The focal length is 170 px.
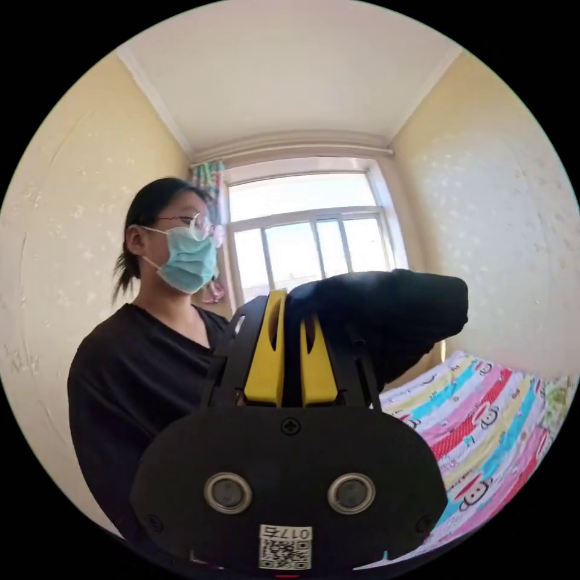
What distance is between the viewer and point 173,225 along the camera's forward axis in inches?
9.42

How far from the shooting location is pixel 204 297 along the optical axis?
4.463 ft

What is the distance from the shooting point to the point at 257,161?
1.324 metres

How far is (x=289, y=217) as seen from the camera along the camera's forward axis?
157.2 cm

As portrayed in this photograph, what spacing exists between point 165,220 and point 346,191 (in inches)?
75.75

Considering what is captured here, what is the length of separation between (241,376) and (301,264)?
1.577 metres

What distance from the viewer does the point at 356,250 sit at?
1653mm

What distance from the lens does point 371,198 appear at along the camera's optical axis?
1.624 metres

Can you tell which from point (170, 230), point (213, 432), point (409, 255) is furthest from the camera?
point (409, 255)

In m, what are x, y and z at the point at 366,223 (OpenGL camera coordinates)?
(0.851, 0.793, -1.650)

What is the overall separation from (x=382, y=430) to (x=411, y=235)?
78.17 inches

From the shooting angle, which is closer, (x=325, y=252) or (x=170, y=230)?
(x=170, y=230)

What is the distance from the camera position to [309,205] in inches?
63.11

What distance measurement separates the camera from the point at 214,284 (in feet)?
4.515

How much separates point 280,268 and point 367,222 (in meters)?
1.098

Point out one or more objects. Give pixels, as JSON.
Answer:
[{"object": "bright cartoon-print sheet", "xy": [483, 429]}, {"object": "window", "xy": [301, 235]}, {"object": "person", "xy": [145, 362]}]

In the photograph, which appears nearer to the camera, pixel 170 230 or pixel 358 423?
pixel 358 423

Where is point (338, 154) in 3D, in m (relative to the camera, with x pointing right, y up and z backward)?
(0.506, 1.467, -1.342)
